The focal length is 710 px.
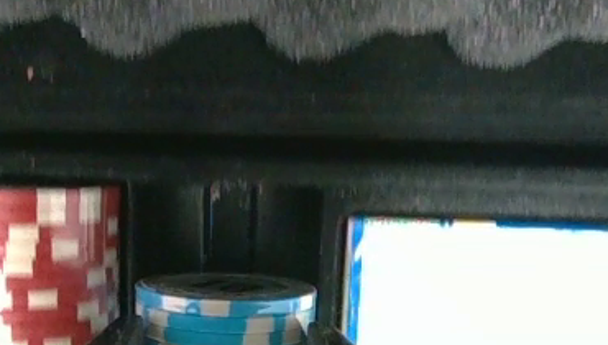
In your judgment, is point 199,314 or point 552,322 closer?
point 199,314

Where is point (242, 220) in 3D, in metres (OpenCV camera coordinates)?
(-0.015, 0.012, 0.169)

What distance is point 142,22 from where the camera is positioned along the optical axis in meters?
0.131

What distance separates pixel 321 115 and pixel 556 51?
46mm

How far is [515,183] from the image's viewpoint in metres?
0.146

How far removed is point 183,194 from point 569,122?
8.4 centimetres

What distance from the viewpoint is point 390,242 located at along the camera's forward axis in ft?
0.522

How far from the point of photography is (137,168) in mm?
141

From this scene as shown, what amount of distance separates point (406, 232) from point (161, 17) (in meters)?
0.070

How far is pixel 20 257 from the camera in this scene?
134 mm

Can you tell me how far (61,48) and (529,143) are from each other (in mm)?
95

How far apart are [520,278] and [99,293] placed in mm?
92

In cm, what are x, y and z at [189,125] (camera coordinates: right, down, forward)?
(-2.3, -0.9, 14.3)

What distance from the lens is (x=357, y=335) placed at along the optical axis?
0.523 feet

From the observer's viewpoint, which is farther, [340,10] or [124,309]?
[124,309]

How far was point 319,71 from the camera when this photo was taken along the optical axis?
14.2cm

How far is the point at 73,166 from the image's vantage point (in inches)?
5.48

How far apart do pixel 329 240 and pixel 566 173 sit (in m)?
0.050

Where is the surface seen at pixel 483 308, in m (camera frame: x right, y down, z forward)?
(0.040, 0.031, 0.161)

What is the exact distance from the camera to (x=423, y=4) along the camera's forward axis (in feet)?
0.405
